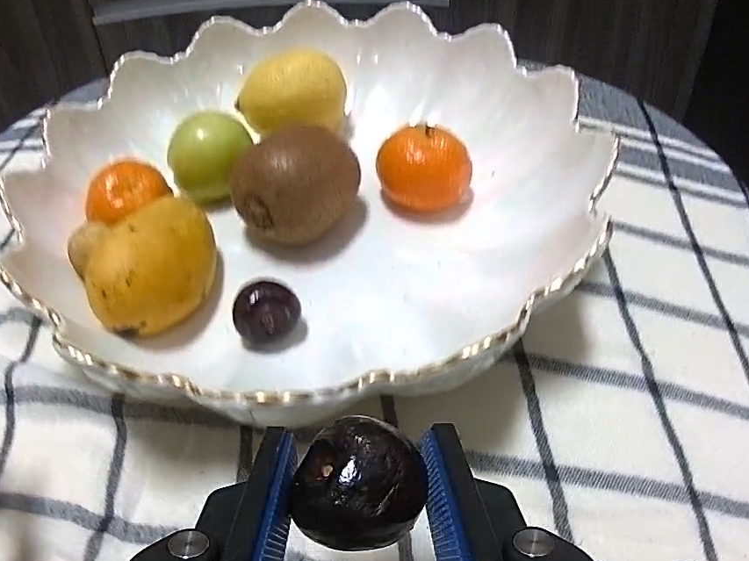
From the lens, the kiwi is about 22.9 centimeters away.
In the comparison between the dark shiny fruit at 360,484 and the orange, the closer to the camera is the dark shiny fruit.
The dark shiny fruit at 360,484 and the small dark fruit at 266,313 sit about 11.8 centimeters from each other.
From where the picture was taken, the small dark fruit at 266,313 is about 21.2 centimeters away.
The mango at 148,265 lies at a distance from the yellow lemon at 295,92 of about 13.7 centimeters.
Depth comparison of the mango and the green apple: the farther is the green apple.
